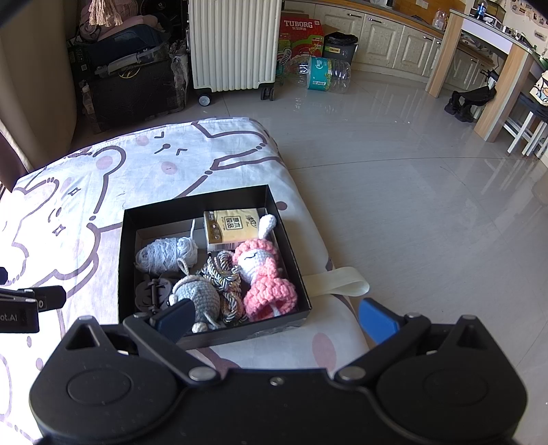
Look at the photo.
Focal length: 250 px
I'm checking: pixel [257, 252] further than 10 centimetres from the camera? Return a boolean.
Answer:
True
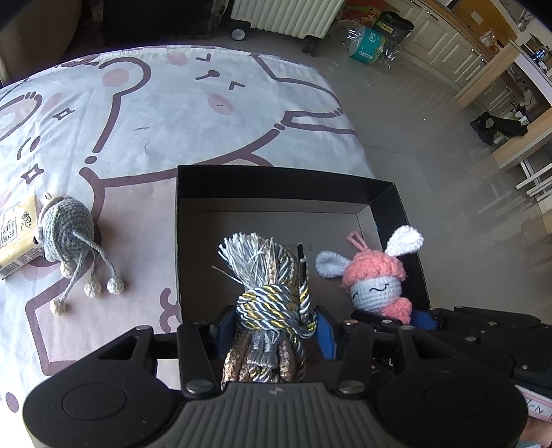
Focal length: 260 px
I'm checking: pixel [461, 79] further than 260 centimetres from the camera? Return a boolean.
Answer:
False
